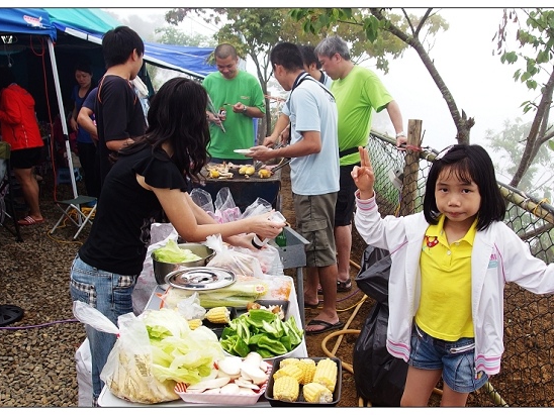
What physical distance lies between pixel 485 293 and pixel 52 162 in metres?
8.23

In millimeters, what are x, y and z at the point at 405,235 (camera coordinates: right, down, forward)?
(608, 134, 2297)

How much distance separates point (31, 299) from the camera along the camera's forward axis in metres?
4.68

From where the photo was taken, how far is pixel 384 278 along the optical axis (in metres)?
2.75

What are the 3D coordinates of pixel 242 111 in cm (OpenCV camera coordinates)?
(-42, -116, 587)

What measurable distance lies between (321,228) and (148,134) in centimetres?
205

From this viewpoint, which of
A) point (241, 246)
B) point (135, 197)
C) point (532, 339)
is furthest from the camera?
point (532, 339)

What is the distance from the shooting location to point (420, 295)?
2.29 meters

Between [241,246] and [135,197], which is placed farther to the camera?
[241,246]

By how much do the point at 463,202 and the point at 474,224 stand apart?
0.15m

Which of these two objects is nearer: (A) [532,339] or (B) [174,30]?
(A) [532,339]

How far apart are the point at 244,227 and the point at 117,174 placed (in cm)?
71

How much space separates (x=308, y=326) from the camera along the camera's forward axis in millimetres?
4116

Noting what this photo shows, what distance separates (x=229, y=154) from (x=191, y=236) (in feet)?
12.0

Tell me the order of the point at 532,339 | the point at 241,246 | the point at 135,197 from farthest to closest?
the point at 532,339 → the point at 241,246 → the point at 135,197

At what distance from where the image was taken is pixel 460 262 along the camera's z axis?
2.14 meters

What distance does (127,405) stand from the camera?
167 cm

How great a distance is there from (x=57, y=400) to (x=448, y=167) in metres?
2.85

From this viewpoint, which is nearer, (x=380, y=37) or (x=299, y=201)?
(x=299, y=201)

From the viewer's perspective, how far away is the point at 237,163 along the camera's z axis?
5.94m

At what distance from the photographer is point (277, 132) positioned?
5180mm

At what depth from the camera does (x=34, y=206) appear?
6.95 metres

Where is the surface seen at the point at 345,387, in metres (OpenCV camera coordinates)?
(0.47, 1.25, 3.38)
